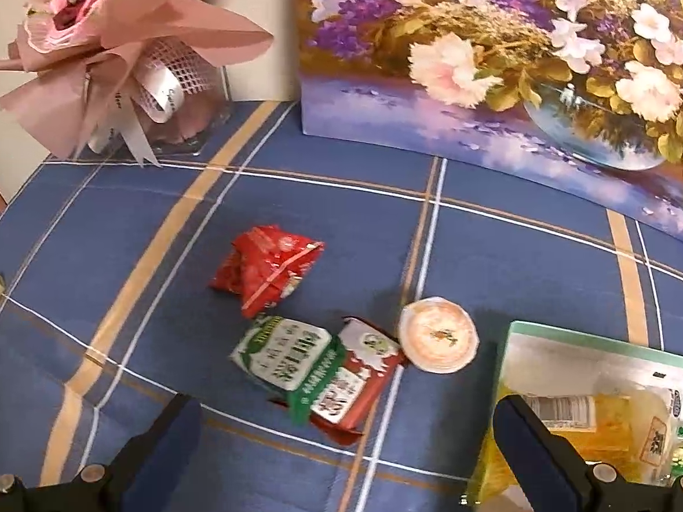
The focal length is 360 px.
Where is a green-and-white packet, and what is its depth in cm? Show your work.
Pixel: (285, 359)
Edges: (268, 388), (310, 325)
Apparent span = √((310 - 268)² + (388 - 325)²) = 76 px
Physical span ≈ 4.3 cm
Depth = focal length × physical span / apparent span = 360 × 4.3 / 76 = 20.4 cm
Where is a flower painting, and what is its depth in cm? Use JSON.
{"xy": [549, 44], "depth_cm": 21.6}
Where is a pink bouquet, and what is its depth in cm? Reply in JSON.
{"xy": [115, 33], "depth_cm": 17.5}
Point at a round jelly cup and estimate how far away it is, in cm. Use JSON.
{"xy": [438, 335], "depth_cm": 20.3}
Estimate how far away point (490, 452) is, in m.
0.167
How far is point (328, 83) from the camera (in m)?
0.316
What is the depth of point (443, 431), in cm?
20.7
